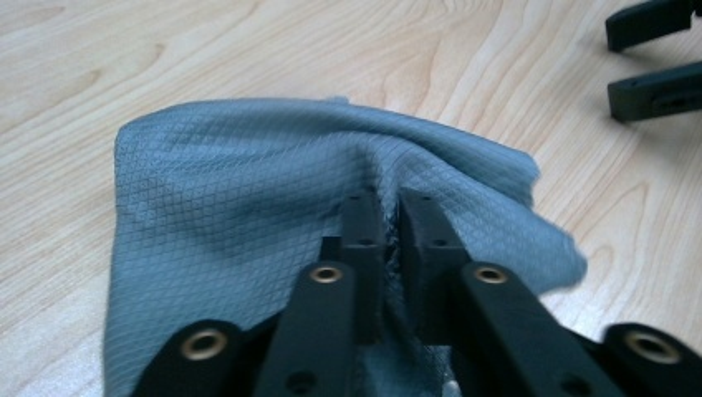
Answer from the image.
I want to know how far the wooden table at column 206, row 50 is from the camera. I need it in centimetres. 19.0 centimetres
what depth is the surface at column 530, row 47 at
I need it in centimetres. 22.8 centimetres
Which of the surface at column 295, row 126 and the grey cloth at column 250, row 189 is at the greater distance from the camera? the surface at column 295, row 126
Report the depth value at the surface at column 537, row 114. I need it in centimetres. 19.3 centimetres
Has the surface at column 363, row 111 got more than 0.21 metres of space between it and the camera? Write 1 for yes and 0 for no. 0
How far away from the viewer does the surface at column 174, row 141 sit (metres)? 0.131 metres
